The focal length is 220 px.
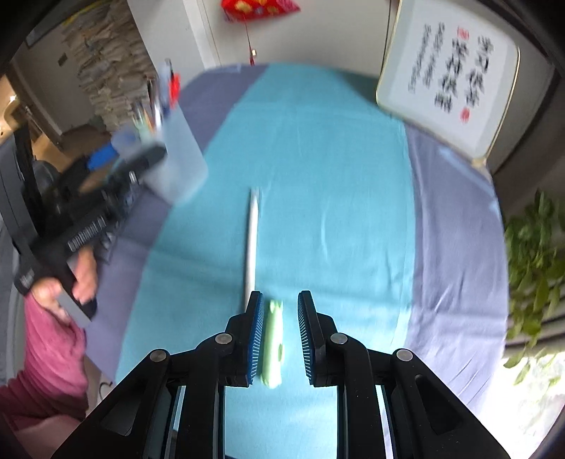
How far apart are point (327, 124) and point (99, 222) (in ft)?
0.886

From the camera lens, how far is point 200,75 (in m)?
0.368

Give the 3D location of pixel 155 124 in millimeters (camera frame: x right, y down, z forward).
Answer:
(-103, -96, 139)

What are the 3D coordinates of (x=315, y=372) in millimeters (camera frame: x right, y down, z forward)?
(13, 48, 69)

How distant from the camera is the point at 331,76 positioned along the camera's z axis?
1.015 feet

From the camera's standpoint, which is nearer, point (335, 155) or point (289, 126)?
point (335, 155)

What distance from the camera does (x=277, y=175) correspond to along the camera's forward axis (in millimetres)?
223

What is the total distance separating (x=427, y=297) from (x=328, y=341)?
138 millimetres

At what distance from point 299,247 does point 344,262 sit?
1.62 inches

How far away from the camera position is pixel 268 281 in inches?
7.11

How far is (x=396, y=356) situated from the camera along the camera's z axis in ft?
0.221

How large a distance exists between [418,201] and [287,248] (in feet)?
0.490

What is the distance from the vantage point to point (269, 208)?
0.208 m

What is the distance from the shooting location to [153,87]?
0.116 metres

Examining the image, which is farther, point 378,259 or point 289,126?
point 289,126

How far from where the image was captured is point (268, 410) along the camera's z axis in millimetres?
137

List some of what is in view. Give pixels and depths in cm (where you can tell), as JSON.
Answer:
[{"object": "white pen", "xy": [251, 244], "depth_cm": 19.3}, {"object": "leafy plant", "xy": [530, 254]}]

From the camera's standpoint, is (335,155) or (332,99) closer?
(335,155)
